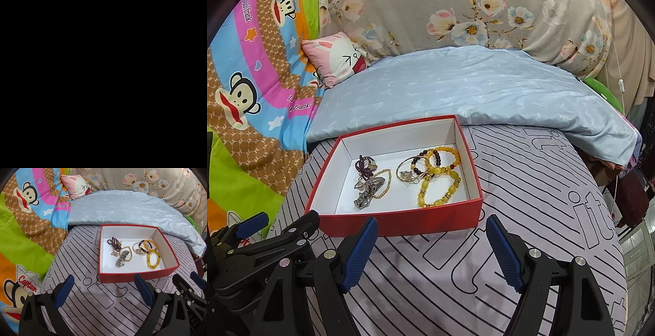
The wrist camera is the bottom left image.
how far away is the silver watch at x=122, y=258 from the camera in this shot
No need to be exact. That's 0.24 m.
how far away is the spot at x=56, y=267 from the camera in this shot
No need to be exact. That's 0.24 m.
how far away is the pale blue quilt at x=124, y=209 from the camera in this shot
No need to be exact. That's 0.42 m.
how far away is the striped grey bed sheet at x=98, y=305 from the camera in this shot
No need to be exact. That's 0.17 m.
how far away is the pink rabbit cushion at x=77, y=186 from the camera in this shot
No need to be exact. That's 0.58 m.
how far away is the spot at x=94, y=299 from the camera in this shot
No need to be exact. That's 0.18 m.
